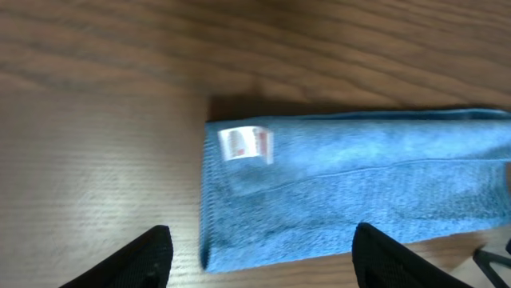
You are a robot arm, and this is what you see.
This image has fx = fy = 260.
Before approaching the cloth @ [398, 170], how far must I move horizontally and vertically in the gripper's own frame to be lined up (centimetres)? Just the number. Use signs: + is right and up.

12.8, -5.2

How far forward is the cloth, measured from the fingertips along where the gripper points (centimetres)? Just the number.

12.9

